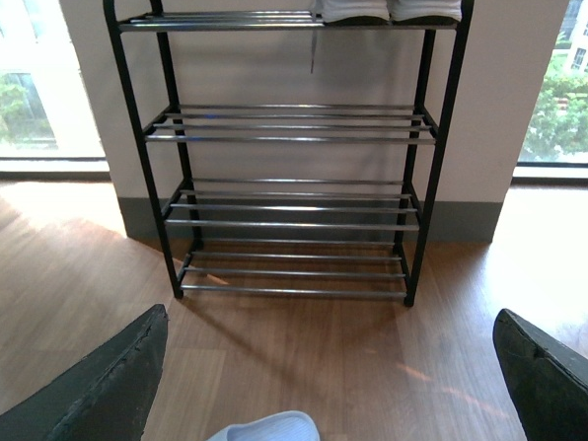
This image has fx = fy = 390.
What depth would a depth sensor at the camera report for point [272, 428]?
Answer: 0.568 meters or so.
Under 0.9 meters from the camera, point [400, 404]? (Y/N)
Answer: Y
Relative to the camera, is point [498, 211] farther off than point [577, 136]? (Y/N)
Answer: N
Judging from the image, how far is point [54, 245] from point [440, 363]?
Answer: Estimated: 0.971 meters.
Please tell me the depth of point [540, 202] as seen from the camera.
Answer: Estimated at 1.175 meters.
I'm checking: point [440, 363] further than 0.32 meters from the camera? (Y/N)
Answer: Y
